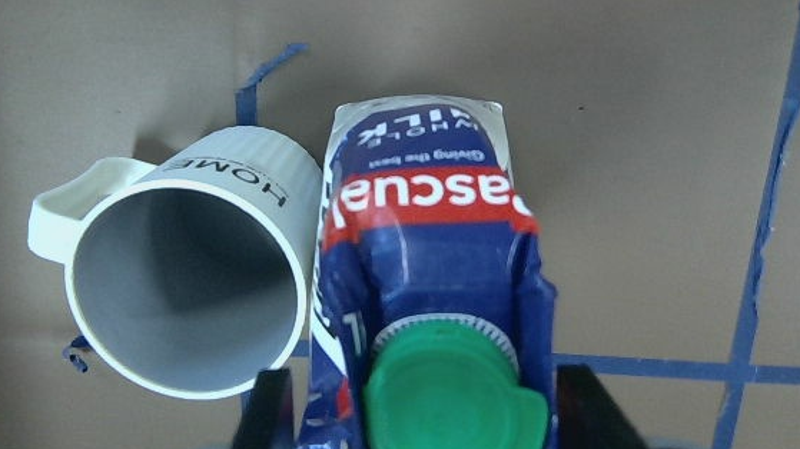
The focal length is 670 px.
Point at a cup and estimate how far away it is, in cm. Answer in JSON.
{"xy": [185, 252], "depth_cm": 30.8}
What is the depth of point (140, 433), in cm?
36.1
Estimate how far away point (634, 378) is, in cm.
33.3
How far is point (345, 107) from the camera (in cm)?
30.2
